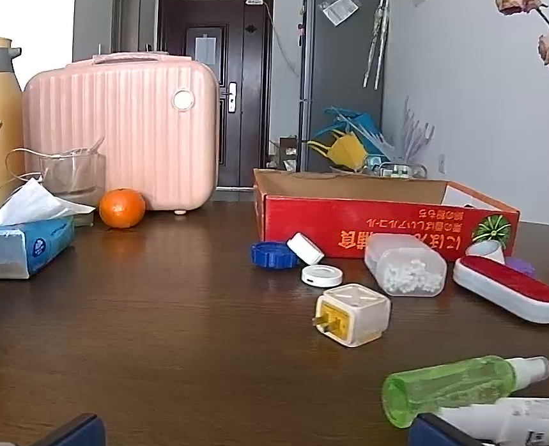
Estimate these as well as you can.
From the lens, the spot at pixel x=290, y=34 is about 4710 mm away.
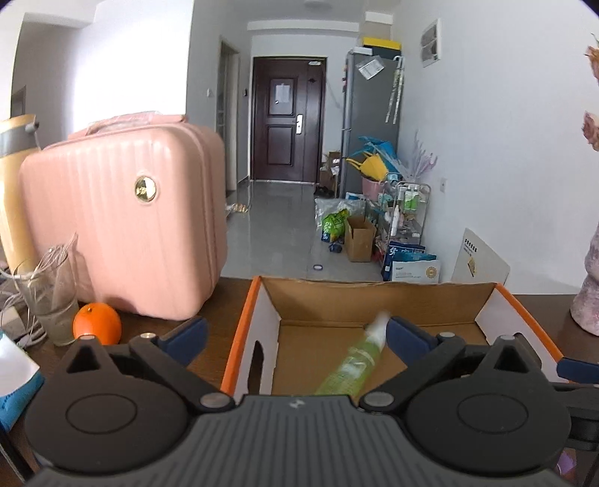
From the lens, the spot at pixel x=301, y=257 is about 2237 mm away.
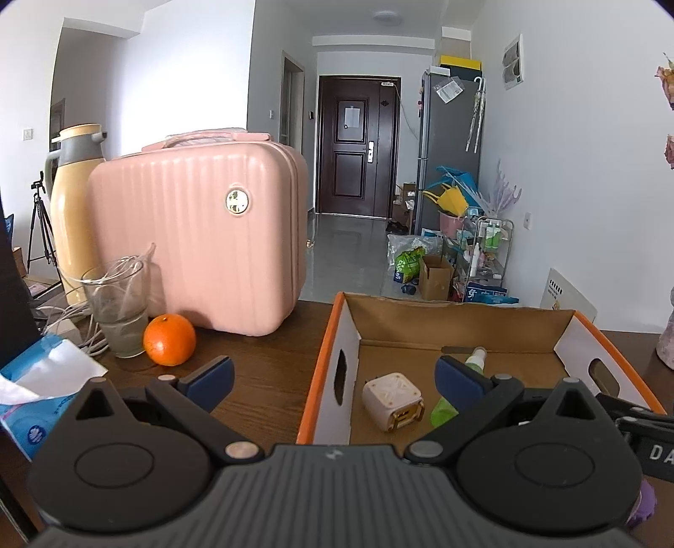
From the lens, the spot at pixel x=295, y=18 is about 2738 mm away.
